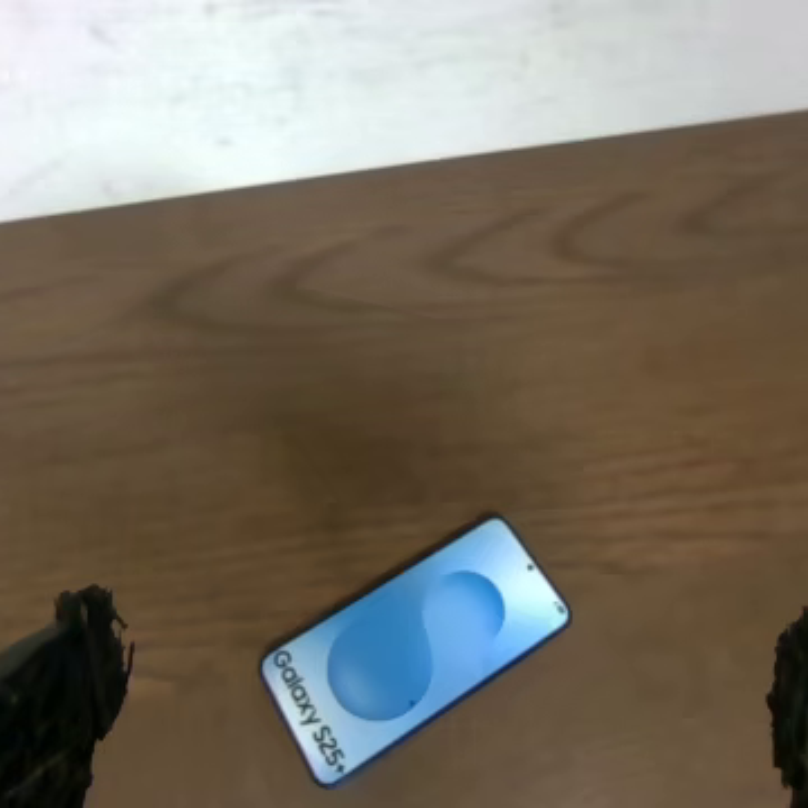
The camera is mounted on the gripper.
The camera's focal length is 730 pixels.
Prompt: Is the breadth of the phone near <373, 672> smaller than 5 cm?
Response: no

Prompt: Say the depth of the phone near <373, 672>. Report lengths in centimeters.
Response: ~37.9 cm

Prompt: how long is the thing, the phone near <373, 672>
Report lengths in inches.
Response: ~6.1 in

